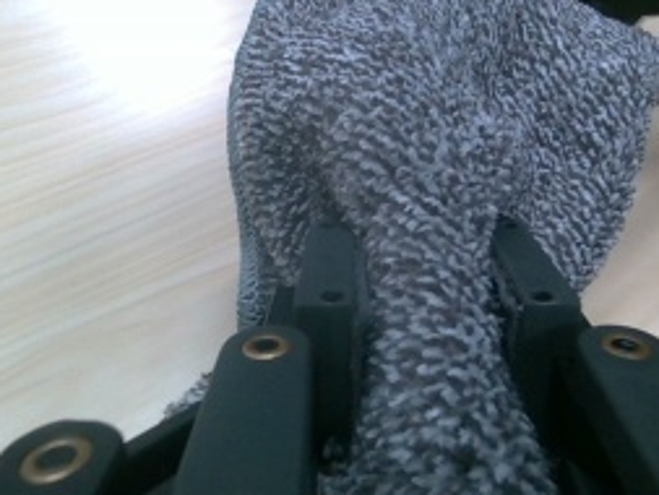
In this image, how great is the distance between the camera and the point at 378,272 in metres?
0.085

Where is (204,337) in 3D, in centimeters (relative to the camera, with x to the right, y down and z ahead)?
(-4.2, 3.0, 19.5)

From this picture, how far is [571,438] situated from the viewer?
0.229ft

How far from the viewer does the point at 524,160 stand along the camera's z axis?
110 millimetres

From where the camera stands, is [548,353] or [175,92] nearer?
[548,353]

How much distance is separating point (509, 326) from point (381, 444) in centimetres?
2.4

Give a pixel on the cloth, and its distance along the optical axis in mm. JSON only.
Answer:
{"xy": [446, 105], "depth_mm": 106}

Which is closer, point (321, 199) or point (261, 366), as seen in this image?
point (261, 366)

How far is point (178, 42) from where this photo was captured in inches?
10.77

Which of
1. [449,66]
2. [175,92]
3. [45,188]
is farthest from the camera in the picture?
[175,92]

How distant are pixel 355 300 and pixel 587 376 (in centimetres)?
3.0

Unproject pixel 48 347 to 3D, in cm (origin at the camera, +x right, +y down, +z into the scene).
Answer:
(-9.0, 3.2, 18.8)

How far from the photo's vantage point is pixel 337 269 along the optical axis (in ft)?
0.273

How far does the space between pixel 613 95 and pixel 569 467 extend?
9.2cm

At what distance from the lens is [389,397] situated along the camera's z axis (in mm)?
73

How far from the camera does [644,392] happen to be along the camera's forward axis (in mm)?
60

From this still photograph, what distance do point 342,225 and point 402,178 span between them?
0.013m

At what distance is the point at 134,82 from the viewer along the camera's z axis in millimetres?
256
